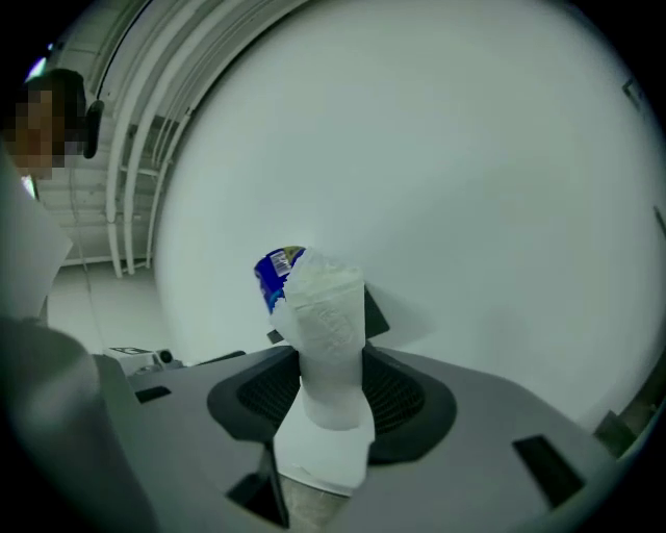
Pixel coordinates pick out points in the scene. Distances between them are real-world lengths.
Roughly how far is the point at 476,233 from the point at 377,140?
0.217 meters

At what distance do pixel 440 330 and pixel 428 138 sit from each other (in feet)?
0.996

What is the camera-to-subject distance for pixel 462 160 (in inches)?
6.66

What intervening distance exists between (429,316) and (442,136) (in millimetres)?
286

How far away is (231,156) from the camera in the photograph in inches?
15.62

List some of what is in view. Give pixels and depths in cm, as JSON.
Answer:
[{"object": "old roll", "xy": [330, 338], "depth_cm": 9.0}]

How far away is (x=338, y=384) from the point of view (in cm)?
9.5

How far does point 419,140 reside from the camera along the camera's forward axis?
19.2 centimetres

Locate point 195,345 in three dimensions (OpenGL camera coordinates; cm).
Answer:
(-86.5, -48.9, -73.1)

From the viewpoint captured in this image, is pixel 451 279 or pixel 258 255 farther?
pixel 258 255

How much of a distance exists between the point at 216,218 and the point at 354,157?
1.553 ft

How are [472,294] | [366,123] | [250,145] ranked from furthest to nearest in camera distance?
[250,145]
[366,123]
[472,294]

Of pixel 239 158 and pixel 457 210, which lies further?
pixel 239 158

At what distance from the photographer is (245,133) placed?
366mm

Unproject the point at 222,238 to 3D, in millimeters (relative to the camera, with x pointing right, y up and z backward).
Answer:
(-353, 89, -433)

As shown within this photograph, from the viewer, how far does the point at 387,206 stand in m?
0.227

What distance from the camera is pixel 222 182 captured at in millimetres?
422

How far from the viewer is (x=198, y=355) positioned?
743 millimetres
